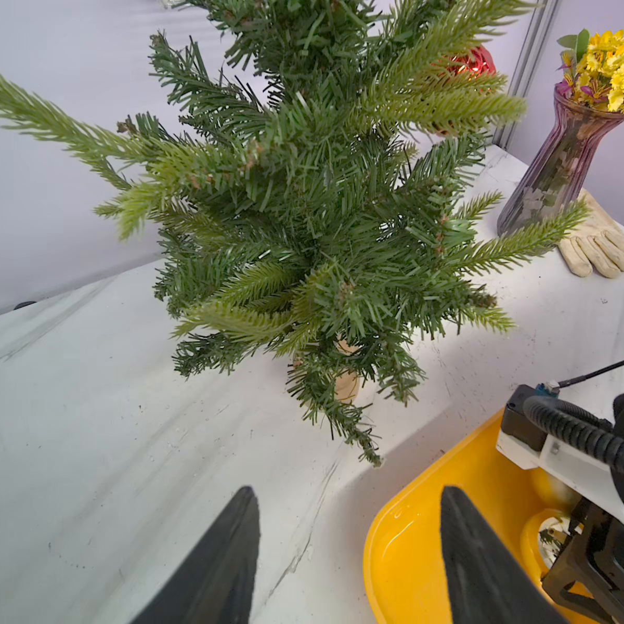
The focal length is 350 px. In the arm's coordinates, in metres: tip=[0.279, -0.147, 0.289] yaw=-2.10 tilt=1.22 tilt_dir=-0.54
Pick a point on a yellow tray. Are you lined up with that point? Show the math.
Yellow tray: pixel (408, 539)
Spot straight below the gripper: (345, 605)
Error right in the image ≈ 0.058 m
Error up in the image ≈ 0.045 m
Image right, in the arm's axes = (cos(yaw), sin(yaw)) = (cos(-2.10), sin(-2.10)) = (-0.505, -0.863)
Image up, in the arm's axes = (-sin(yaw), cos(yaw)) = (0.863, -0.505)
Move = error right * image right + error up * image up = 0.058 * (-0.505, -0.863) + 0.045 * (0.863, -0.505) = (0.010, -0.073) m
New position = tip + move = (0.279, -0.147) + (0.010, -0.073) = (0.289, -0.220) m
Length of the move = sqrt(0.010^2 + (-0.073)^2) = 0.074 m
Lined up (within 0.02 m)? 0.074 >= 0.02, so no
